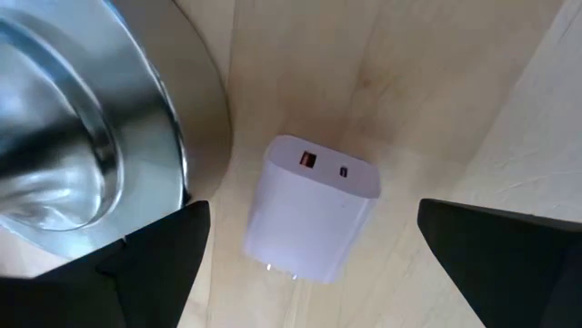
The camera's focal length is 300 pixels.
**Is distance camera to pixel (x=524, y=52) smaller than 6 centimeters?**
No

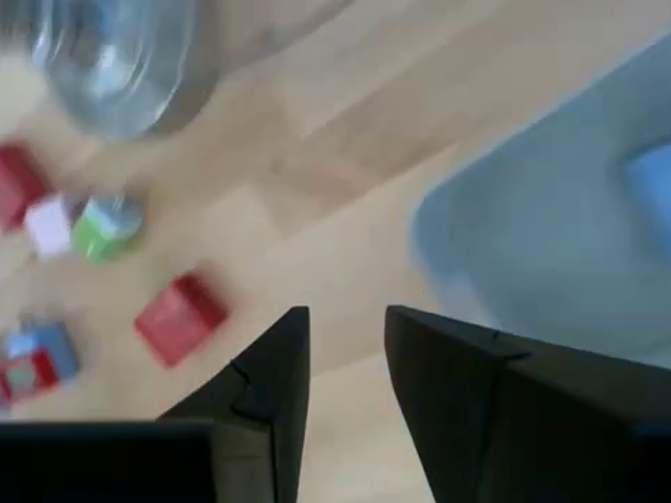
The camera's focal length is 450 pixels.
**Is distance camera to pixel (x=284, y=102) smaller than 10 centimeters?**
No

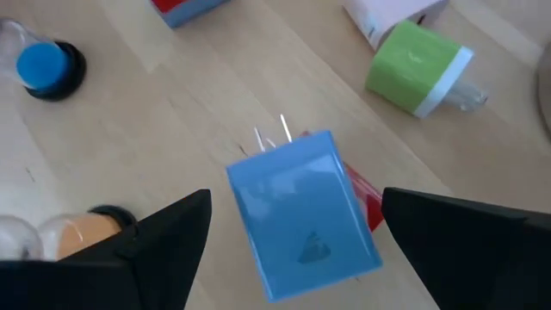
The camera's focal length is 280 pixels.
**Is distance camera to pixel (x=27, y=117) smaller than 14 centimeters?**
No

